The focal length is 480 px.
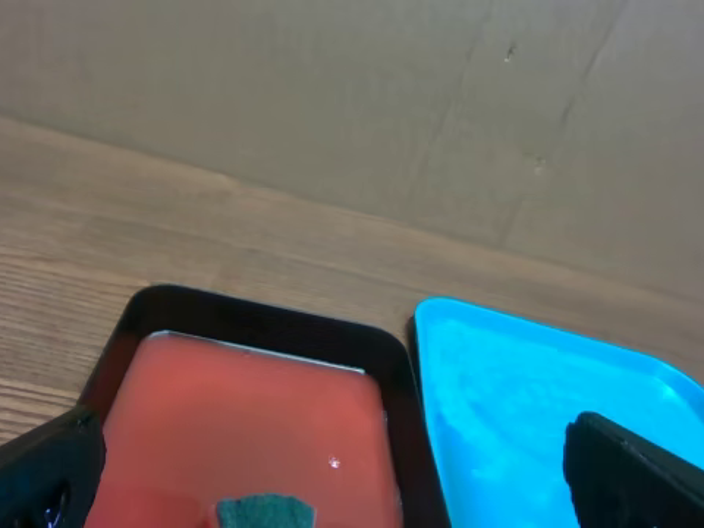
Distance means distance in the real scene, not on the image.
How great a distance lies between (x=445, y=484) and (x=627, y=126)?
18.46 inches

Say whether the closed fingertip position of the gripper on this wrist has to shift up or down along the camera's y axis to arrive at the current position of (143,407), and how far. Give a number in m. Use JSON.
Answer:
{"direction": "down", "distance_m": 0.049}

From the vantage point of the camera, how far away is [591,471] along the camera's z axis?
0.088 m

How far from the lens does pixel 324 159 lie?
1.865 ft

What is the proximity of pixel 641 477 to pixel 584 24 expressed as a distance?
1.801 feet

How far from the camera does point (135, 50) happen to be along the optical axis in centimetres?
50.5

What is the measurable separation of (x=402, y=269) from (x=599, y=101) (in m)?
0.292

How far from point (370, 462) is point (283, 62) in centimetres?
41.5

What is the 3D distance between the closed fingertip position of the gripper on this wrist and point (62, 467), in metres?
0.048

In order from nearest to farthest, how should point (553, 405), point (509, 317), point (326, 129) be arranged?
point (553, 405), point (509, 317), point (326, 129)

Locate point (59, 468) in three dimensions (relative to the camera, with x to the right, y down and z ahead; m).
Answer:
(-0.050, 0.035, 0.078)

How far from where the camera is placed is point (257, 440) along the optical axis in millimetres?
278

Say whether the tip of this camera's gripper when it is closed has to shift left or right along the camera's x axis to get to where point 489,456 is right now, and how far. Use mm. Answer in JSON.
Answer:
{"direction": "right", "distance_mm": 99}

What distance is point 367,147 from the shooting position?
1.844 feet

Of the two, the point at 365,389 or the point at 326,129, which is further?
the point at 326,129

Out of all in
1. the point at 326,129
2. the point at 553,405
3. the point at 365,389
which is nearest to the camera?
the point at 365,389

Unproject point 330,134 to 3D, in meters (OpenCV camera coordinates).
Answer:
(-0.025, -0.151, 0.553)

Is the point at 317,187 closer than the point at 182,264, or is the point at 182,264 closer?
the point at 182,264

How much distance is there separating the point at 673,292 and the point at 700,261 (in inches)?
2.07

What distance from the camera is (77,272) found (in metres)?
0.358

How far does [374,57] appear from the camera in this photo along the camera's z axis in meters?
0.514

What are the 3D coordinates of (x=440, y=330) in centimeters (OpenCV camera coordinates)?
(8.1, 6.1, 44.1)

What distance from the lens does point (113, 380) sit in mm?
271

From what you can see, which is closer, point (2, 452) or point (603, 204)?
point (2, 452)

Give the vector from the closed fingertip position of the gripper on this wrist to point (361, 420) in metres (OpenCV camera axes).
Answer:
(0.010, 0.070, 0.222)

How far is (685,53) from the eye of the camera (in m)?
0.517

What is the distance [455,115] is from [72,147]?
43.4 centimetres
